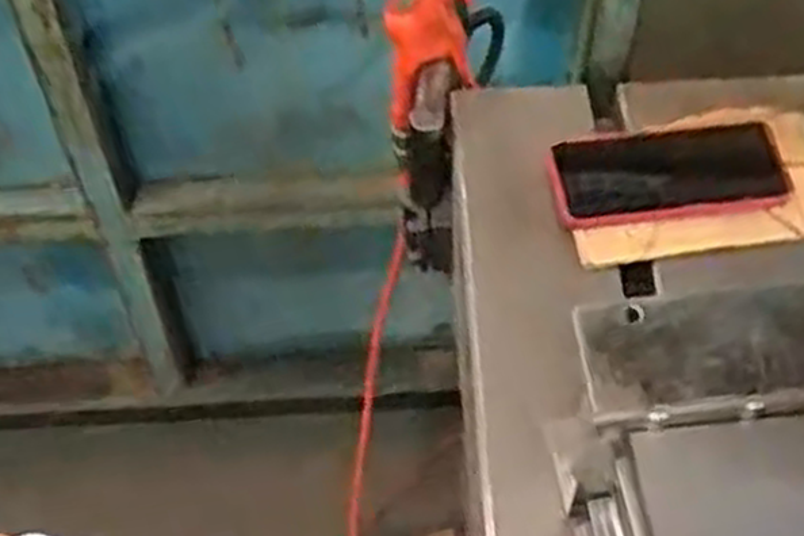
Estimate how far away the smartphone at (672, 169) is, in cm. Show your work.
Edges: (554, 186), (781, 159)
True size across the line of sight ≈ 16.2 cm
Apparent size = √((781 - 554)² + (186 - 159)²) = 229 px
Focal length ≈ 1090 px
Depth = focal length · true size / apparent size = 1090 · 16.2 / 229 = 77.1 cm
